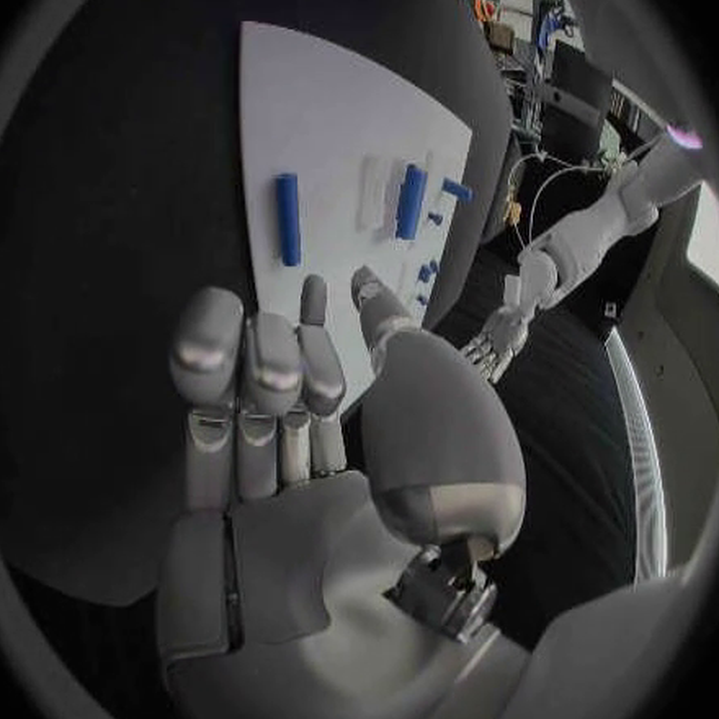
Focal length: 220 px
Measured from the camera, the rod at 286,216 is 12.2 centimeters away.
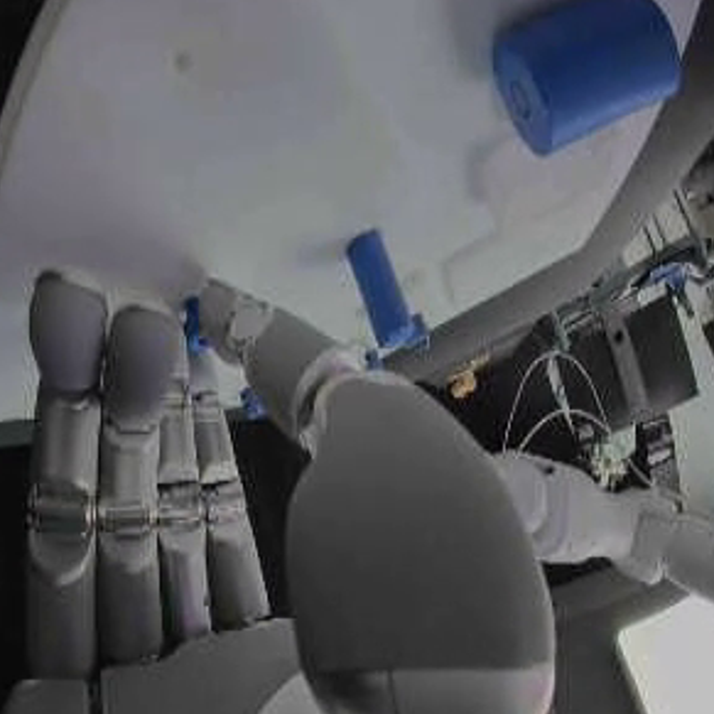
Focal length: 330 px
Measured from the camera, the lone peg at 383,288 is 13.3 centimeters away.
